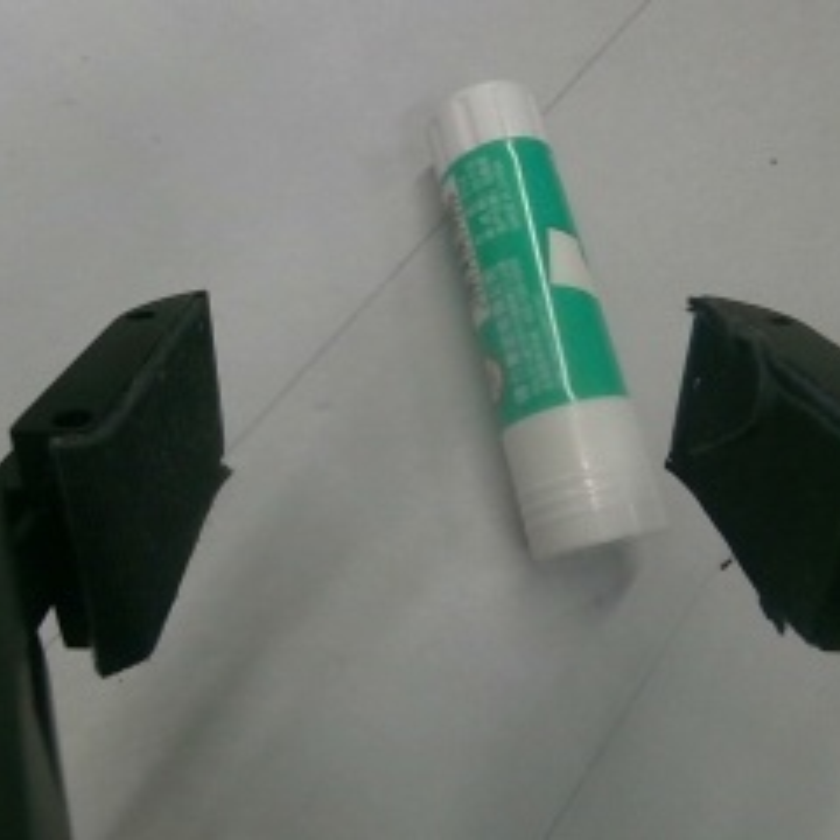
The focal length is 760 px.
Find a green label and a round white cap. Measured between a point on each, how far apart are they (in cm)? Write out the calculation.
Green label: pixel (537, 306), depth ≈ 14.4 cm
Round white cap: pixel (488, 113), depth ≈ 15.7 cm
Difference in the image plane ≈ 4.3 cm
Depth difference = 15.7 - 14.4 = 1.3 cm
Distance = √(difference in the image plane² + depth difference²) = √(4.3² + 1.3²) = 4.5 cm
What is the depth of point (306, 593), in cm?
14.5
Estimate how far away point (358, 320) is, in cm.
16.3
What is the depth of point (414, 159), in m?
0.18
